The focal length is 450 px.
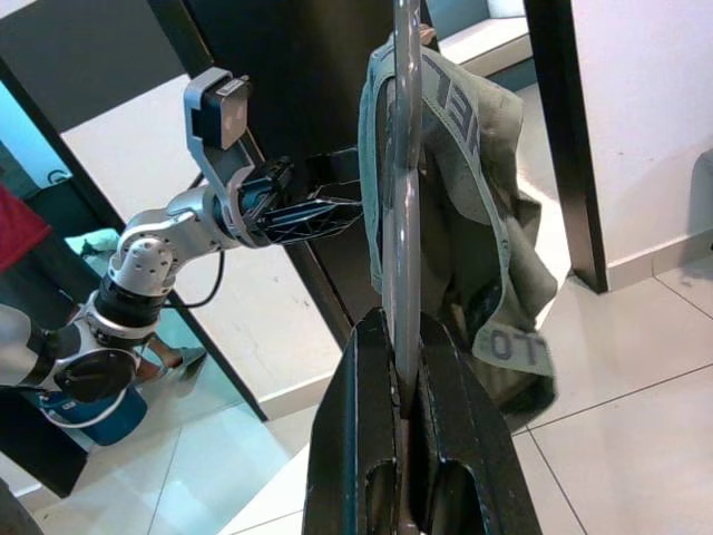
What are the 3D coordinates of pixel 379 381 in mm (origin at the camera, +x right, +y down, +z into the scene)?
(5, 19, 74)

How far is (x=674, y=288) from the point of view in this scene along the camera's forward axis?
3.615ft

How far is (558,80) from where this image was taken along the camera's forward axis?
100.2cm

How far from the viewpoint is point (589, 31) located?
0.937 metres

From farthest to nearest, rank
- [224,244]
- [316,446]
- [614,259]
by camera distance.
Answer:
1. [614,259]
2. [224,244]
3. [316,446]

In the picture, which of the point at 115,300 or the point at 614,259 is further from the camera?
the point at 614,259

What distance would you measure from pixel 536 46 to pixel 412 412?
1.150m

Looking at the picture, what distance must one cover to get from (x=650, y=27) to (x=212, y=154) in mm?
1048

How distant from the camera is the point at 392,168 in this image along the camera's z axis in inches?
3.01

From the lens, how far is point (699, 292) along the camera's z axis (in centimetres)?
106.6

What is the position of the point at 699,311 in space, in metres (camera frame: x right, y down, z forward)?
(0.814, 0.112, 1.033)

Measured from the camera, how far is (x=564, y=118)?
3.388ft

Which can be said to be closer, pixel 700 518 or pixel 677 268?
pixel 700 518

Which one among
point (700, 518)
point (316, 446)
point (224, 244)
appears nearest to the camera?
point (316, 446)

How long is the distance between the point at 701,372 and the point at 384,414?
46.14 inches

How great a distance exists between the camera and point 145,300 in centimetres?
39.1

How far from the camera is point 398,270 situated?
72 millimetres

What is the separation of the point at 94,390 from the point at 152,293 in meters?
0.105

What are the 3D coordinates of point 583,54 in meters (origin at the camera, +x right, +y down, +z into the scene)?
(0.502, -0.444, 0.953)

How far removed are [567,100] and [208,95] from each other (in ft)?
3.118

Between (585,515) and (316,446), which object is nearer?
(316,446)

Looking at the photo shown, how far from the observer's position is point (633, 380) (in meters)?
0.983

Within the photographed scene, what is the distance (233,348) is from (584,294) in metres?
0.935
